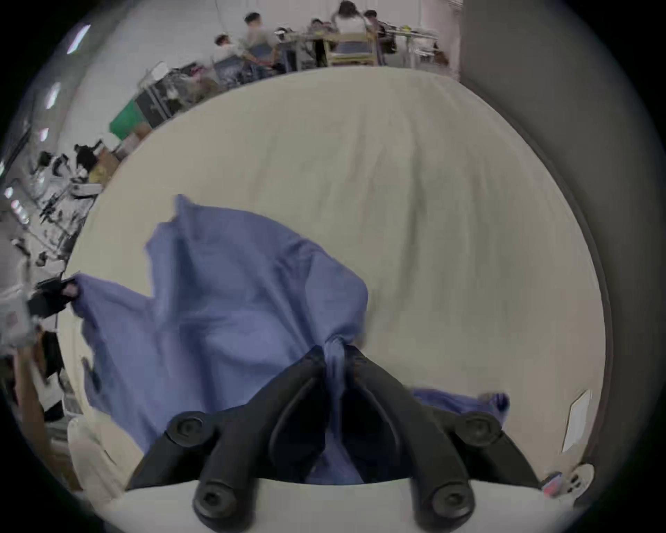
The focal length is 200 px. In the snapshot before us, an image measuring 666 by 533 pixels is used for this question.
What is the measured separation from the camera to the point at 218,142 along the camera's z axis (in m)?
0.374

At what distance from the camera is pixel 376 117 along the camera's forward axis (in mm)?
337

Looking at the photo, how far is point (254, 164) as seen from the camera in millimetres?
292

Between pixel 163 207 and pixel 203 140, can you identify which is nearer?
pixel 163 207

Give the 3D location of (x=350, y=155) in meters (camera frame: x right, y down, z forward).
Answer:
(0.030, -0.191, 0.304)

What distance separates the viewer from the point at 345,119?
331mm

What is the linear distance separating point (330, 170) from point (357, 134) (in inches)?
4.26

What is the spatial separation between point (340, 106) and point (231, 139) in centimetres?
26.4

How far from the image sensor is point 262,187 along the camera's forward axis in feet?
0.931

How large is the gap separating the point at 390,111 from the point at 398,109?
0.091 feet

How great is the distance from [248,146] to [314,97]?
256mm

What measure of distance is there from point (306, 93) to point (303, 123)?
0.246 metres

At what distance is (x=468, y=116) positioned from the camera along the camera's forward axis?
348 millimetres

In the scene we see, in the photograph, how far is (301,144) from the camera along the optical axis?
30.6 centimetres

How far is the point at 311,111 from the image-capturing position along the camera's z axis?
1.161ft

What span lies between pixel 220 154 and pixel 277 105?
0.778 feet

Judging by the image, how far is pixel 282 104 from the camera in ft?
1.358

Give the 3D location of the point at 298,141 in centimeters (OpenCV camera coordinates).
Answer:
(-6.1, -22.7, 30.8)

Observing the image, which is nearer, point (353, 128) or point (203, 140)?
point (353, 128)

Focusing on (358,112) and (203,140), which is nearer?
(358,112)

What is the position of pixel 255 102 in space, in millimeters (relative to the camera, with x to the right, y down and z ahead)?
(-269, -570, 492)
